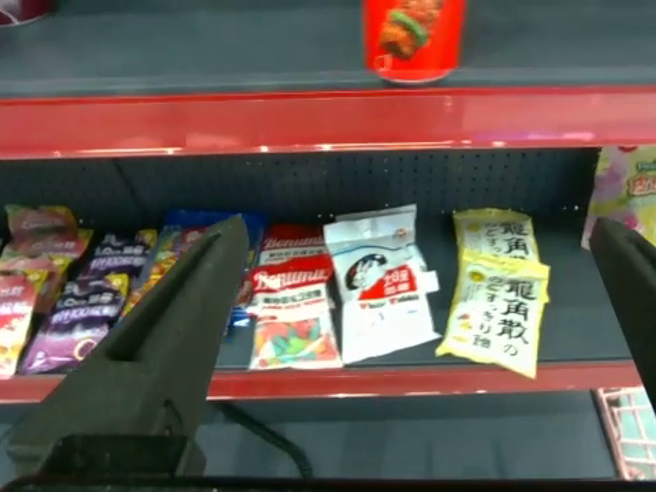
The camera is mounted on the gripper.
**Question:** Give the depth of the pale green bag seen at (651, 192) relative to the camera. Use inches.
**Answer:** Its depth is about 26.3 inches.

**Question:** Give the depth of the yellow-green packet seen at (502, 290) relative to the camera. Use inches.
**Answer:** Its depth is about 26.4 inches.

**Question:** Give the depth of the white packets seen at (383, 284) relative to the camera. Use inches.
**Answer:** Its depth is about 26.0 inches.

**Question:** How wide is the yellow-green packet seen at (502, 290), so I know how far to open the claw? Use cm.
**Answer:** Roughly 12.5 centimetres.

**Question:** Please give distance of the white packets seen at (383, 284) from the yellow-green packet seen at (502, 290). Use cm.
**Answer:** 17.7 centimetres

